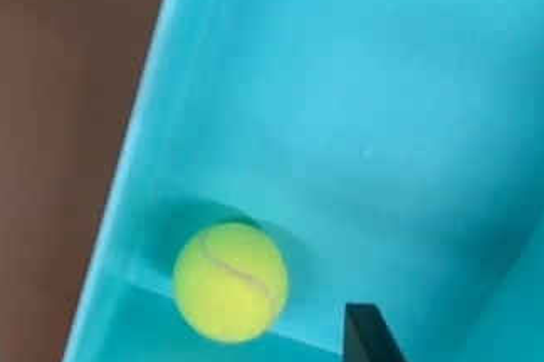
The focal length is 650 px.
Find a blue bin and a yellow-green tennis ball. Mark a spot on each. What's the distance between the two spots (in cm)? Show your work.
Blue bin: pixel (455, 66), depth ≈ 33.3 cm
Yellow-green tennis ball: pixel (232, 284), depth ≈ 33.4 cm
Offset in the image plane ≈ 16.0 cm
Depth offset = 33.4 - 33.3 = 0.1 cm
Distance = sqrt(offset in the image plane^2 + depth offset^2) = sqrt(16.0^2 + 0.1^2) = 16.0 cm
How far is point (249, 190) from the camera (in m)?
0.380
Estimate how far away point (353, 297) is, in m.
0.398
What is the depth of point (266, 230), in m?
0.388
